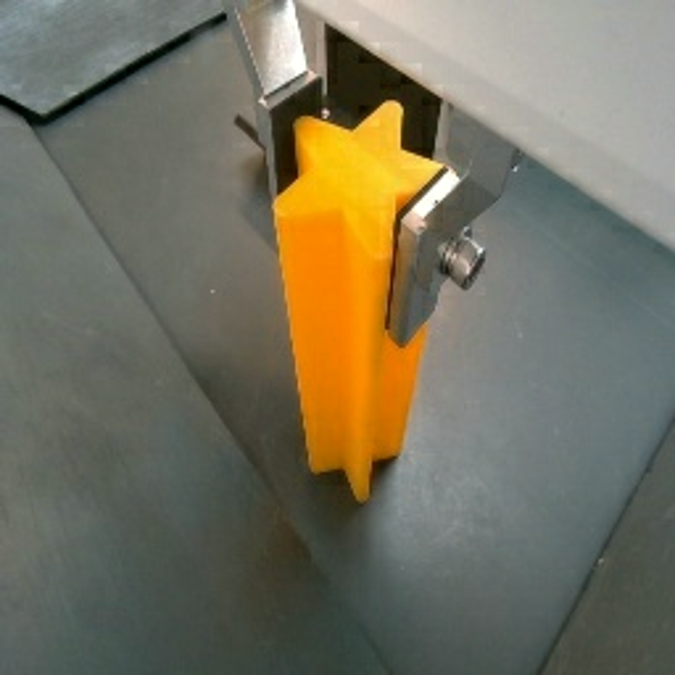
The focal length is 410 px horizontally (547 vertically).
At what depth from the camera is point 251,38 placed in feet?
0.405

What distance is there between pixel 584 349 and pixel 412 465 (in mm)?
131

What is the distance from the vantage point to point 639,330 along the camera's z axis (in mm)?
271

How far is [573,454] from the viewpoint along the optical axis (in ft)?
0.779

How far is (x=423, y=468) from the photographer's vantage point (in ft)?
0.780

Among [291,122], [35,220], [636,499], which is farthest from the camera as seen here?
[35,220]

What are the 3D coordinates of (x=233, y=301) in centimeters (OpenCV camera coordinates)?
(-6.9, -1.9, 29.3)

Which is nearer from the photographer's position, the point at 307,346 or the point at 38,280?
the point at 307,346

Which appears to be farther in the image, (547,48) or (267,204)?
(267,204)

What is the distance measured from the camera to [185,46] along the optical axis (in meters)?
0.441

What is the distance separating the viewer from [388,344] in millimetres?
157

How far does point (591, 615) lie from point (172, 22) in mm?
515

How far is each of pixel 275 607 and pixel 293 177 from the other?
0.135 m

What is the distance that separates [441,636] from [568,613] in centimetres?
6.5

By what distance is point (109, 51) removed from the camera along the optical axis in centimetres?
40.9

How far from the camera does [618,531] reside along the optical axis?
211 mm

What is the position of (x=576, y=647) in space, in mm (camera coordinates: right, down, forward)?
(112, 106, 186)

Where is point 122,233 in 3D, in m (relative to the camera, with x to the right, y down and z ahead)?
(-0.165, -0.062, 0.326)

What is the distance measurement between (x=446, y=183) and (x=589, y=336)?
221mm

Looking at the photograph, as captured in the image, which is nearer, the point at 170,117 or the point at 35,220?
the point at 35,220

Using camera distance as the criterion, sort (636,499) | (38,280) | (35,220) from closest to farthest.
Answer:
(636,499), (38,280), (35,220)

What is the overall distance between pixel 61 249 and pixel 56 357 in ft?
0.301

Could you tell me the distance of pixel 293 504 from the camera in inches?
9.12
